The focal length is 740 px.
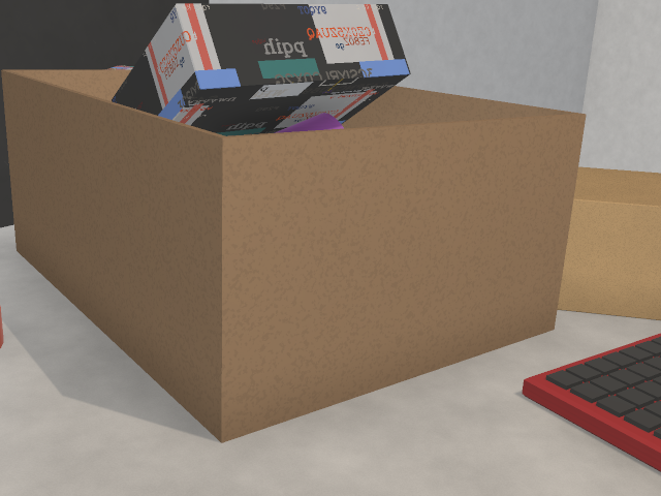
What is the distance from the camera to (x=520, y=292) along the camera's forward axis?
545 millimetres

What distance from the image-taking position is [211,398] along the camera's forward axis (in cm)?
41.3

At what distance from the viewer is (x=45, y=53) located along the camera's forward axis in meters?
1.099

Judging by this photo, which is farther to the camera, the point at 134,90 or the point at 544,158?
the point at 134,90

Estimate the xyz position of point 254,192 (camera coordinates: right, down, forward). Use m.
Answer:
(-0.039, -0.028, 0.380)

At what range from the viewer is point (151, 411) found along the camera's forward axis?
439 millimetres

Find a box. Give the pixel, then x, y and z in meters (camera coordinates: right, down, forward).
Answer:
(642, 247), at (0.254, 0.000, 0.601)

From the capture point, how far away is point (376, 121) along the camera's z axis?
71.3 centimetres

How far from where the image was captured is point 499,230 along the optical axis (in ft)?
1.677

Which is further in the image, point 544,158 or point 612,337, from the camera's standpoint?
point 612,337

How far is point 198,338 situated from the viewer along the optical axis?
414 millimetres

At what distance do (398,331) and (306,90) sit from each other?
210 mm

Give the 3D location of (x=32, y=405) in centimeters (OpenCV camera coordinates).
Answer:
(-17.7, 9.4, 43.9)

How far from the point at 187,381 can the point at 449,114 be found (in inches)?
13.25

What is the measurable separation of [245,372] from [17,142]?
1.227 ft

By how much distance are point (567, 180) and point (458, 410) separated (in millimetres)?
198

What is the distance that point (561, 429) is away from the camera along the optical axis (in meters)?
0.442
